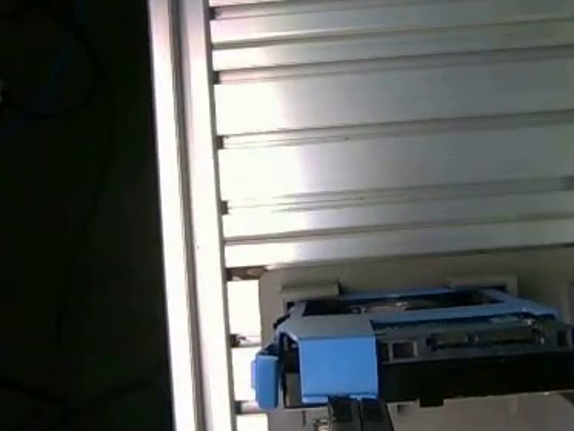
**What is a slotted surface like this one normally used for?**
Mounting or supporting workpieces

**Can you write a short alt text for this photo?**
A blue and black device sits at the lower right of a ribbed, silvery surface beside a dark area.

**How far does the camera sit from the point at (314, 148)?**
0.366 m

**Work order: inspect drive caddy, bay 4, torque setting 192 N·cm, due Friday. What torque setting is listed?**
The listed torque setting is 192 N·cm.

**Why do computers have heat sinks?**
Heat sinks draw heat away from parts such as the processor so they don't overheat.

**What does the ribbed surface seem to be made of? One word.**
Metal

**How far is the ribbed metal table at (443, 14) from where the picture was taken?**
0.360 m

